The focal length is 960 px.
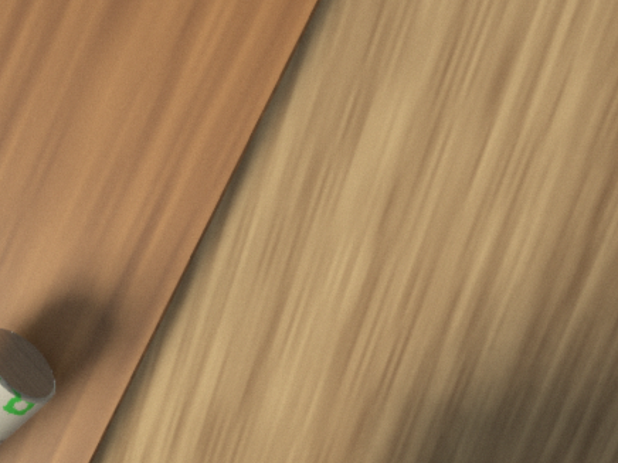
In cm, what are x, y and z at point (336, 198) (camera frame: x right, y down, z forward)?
(0.3, -0.4, 10.5)

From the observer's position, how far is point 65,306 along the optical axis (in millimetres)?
110

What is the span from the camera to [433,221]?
104 mm

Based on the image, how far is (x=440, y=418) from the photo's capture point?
107 mm

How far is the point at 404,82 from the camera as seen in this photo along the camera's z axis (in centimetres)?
10.2

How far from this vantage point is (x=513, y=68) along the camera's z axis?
0.10m

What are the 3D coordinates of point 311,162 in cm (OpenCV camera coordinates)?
(0.0, -0.7, 10.5)

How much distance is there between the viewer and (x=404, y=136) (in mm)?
103

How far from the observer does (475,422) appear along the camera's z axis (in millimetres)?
107

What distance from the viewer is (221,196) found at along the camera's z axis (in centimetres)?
10.6

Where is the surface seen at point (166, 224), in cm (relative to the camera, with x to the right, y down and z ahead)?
(-1.6, -0.1, 10.6)

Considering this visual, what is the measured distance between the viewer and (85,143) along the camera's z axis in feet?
0.35
